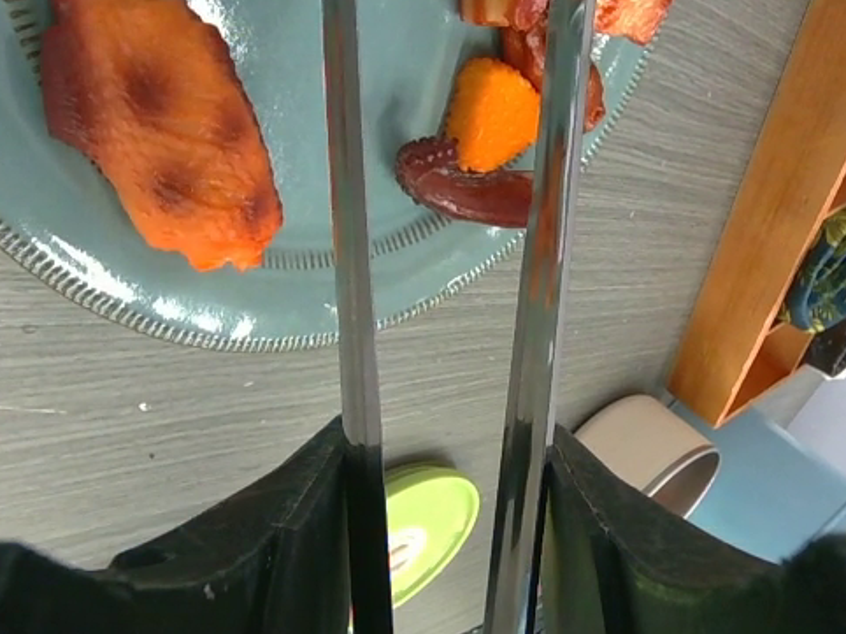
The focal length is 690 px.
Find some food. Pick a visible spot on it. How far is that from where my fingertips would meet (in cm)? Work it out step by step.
Where the fingertips would meet: pixel (445, 427), depth ~ 14.9 cm
Food: pixel (141, 83), depth ~ 14.1 cm
Ahead = object depth - fingertip depth = 14.1 - 14.9 = -0.8 cm
Right of the fingertips ~ -6.3 cm
Down from the fingertips ~ -7.2 cm
Total distance = sqrt(ahead**2 + right**2 + down**2) = sqrt((-0.8)**2 + (-6.3)**2 + (-7.2)**2) = 9.6 cm
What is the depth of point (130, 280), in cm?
17.2
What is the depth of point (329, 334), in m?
0.224
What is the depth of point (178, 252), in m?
0.177
